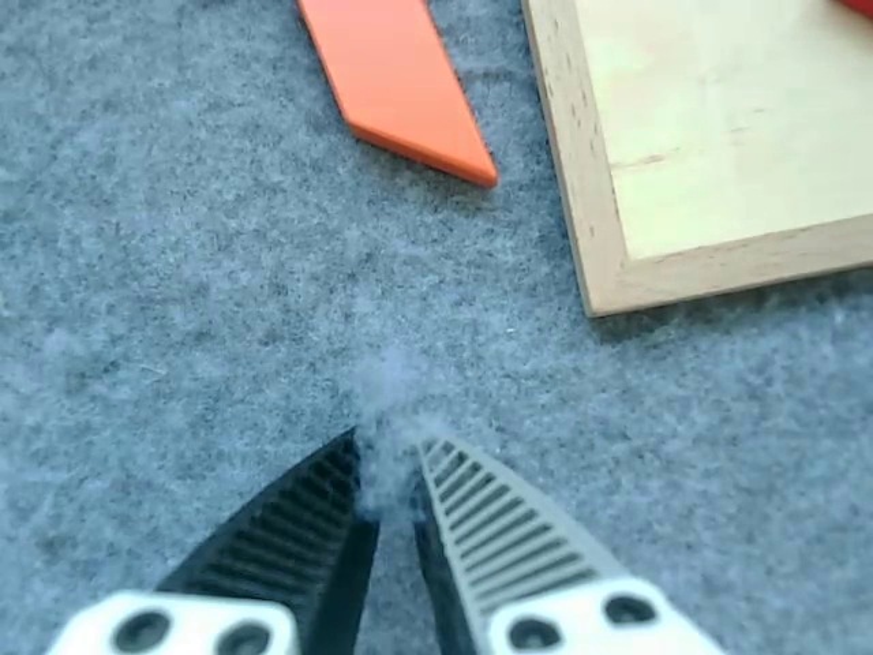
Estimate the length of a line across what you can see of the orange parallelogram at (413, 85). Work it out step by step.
Real size ≈ 2.4 cm
Opposite edges: (342, 115), (452, 69)
Size in the image = sqrt((452 - 342)^2 + (115 - 69)^2) = 119 px
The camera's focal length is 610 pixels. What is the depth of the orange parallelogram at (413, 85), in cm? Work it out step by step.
Depth = focal length * real size / size in the image = 610 * 2.4 / 119 = 12.3 cm
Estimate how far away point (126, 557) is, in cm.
13.7
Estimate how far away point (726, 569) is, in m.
0.122
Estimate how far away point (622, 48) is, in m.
0.131
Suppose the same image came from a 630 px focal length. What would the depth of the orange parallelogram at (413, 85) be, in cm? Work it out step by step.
Depth = focal length * real size / size in the image = 630 * 2.4 / 119 = 12.7 cm
